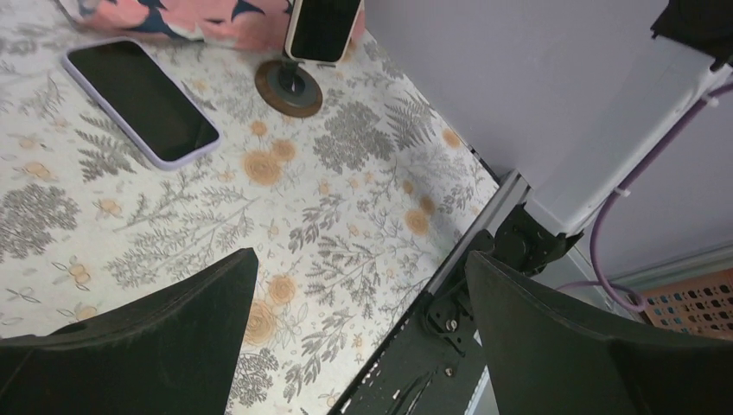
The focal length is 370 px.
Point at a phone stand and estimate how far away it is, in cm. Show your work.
Location: (289, 88)
Endpoints: (263, 63), (312, 114)
Apparent size = √((312 - 263)² + (114 - 63)²) = 71 px
Actual size ≈ 9.3 cm
Depth = focal length · actual size / apparent size = 370 · 9.3 / 71 = 48.5 cm
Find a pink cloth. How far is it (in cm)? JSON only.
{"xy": [238, 23], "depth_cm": 44.6}
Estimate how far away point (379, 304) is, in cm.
42.5
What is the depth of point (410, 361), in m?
0.412
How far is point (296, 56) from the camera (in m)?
0.435
